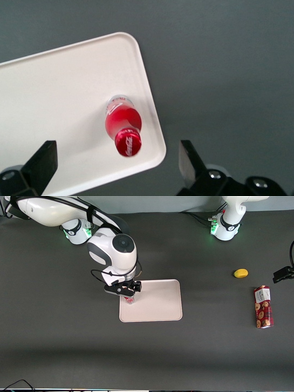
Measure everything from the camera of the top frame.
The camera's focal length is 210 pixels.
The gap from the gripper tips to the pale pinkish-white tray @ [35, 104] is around 27.3 centimeters.
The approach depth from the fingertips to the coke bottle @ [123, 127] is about 7.8 centimeters.
